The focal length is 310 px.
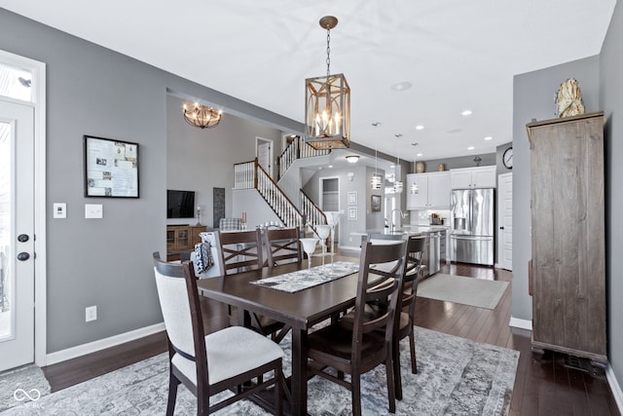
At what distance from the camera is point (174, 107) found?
26.3 ft

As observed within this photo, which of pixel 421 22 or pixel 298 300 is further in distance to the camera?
pixel 421 22

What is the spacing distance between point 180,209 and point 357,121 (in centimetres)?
521

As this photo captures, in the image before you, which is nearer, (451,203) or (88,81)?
(88,81)

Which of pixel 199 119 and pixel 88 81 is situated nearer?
pixel 88 81

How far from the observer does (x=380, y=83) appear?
3.54 m

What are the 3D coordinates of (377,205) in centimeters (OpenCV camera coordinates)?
(211, -9, 993)

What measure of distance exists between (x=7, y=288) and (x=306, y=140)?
2.50 metres

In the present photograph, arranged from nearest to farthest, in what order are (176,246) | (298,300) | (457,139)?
(298,300) < (457,139) < (176,246)

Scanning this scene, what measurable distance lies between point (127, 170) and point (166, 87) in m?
0.99

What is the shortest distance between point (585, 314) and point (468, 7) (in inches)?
98.0

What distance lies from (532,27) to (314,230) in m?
2.35

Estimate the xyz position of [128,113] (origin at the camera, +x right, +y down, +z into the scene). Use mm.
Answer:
(-1722, -891, 2924)

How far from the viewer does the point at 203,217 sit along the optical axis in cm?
845

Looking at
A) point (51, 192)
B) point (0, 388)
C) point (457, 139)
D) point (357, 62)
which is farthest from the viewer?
point (457, 139)

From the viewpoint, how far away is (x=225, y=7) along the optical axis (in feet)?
7.30

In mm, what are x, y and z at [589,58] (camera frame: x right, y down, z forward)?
(2620, -1404, 2922)

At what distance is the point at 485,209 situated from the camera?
6969mm

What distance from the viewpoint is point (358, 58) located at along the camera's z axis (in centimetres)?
296

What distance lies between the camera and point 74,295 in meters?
2.59

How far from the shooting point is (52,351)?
8.06ft

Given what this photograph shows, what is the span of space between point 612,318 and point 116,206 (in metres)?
4.11

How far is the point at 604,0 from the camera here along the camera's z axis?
83.4 inches
